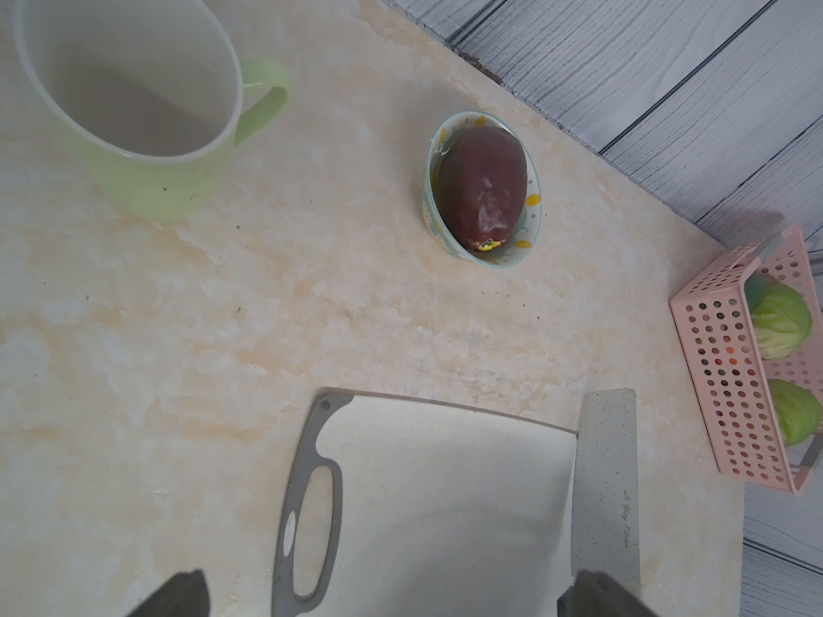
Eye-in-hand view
Is the dark purple eggplant small enough across to fit a 0.03 m opening?
[a] Yes
[b] No
[b]

Given the bowl and the dark purple eggplant, return the one farther from the camera.
[a] the dark purple eggplant
[b] the bowl
[b]

